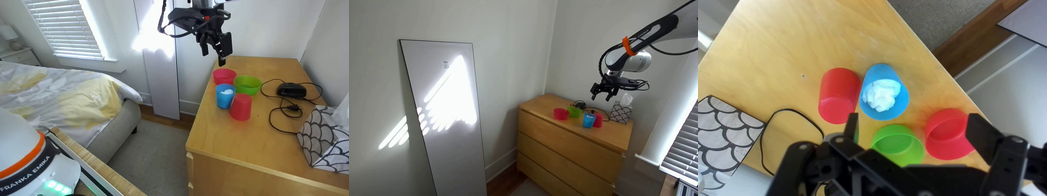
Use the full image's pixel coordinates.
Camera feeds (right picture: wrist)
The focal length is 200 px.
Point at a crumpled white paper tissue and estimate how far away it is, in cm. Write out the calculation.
Position in the image: (881, 96)
Opposite edges: (874, 108), (887, 79)
Size in the image = sqrt((887 - 874)^2 + (108 - 79)^2) = 32 px
Actual size: about 4.7 cm
Distance from the camera = focal length * actual size / size in the image = 200 * 4.7 / 32 = 29.4 cm
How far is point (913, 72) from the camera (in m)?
0.376
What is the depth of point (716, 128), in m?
0.348
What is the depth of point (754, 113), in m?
0.407
